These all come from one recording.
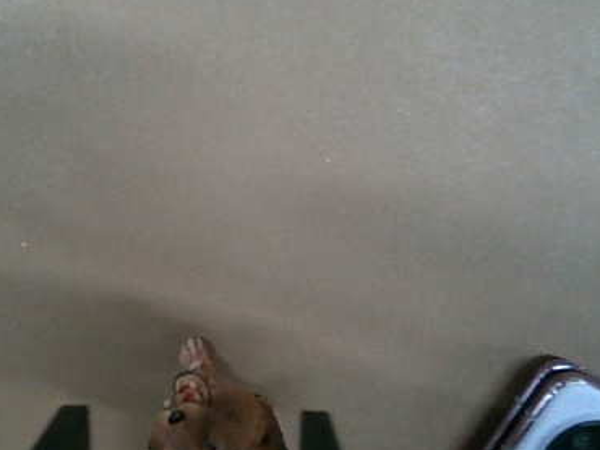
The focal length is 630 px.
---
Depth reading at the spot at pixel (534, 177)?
The spot at pixel (534, 177) sits about 18.8 centimetres away.

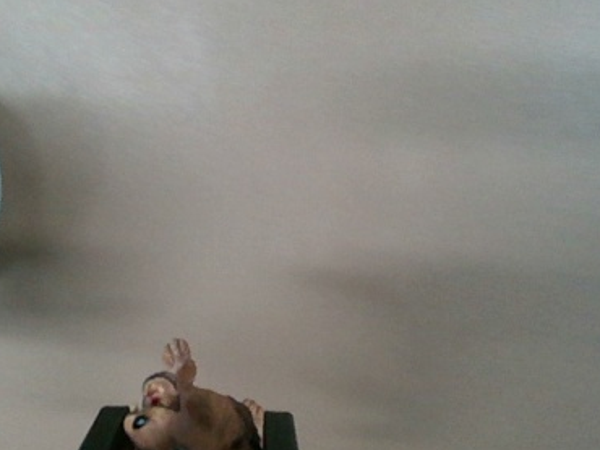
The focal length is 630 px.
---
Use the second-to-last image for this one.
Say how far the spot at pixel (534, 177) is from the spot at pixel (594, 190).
Straight line: 1.8 centimetres.

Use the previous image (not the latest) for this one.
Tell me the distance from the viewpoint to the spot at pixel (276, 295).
Around 19.1 centimetres.

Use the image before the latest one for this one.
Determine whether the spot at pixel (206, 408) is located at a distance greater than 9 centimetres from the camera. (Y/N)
Y

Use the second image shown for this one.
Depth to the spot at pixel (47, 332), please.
Somewhere near 30.9 centimetres.

